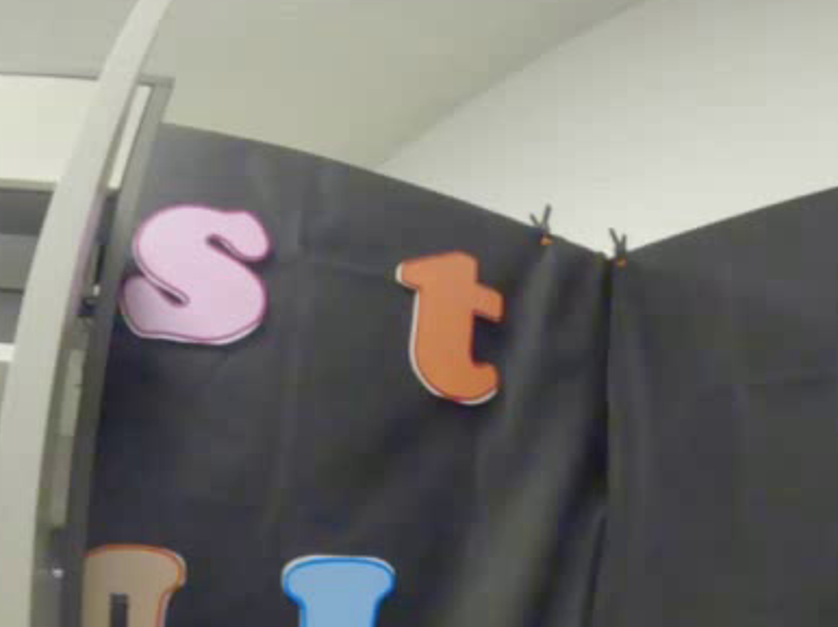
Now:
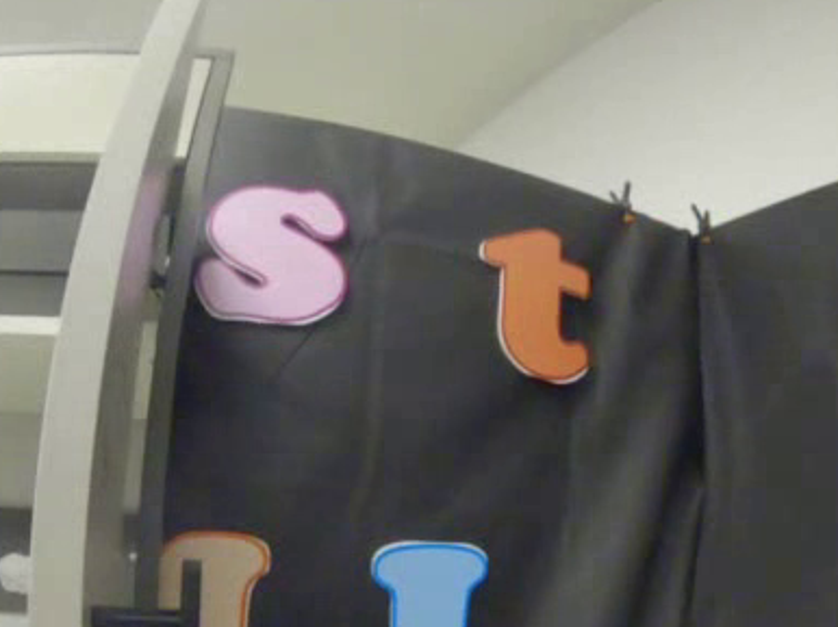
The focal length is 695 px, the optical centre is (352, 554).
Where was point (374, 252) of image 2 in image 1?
[294, 273]
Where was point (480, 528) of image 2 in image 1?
[388, 542]
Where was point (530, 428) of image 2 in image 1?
[438, 446]
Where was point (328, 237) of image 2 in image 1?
[251, 257]
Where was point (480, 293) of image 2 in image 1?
[395, 315]
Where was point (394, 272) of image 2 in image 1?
[312, 292]
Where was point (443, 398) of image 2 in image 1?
[355, 416]
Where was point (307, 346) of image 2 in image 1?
[225, 364]
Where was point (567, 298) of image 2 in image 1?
[480, 320]
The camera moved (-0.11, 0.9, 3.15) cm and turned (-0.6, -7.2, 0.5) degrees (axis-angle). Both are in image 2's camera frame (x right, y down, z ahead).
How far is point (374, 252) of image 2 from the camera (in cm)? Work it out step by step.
Same point in image 1: (294, 273)
Lens distortion: too large to triangulate
Depth ≈ 79.2 cm
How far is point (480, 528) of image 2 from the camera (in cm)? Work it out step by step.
Same point in image 1: (388, 542)
Lens distortion: small
Corrected for the turn = (388, 542) rotated by (0.6, 7.2, -0.5) degrees = (476, 534)
Parallax in y = 534 − 528 = 6 px, too small to triangulate
Depth ≈ 81.6 cm
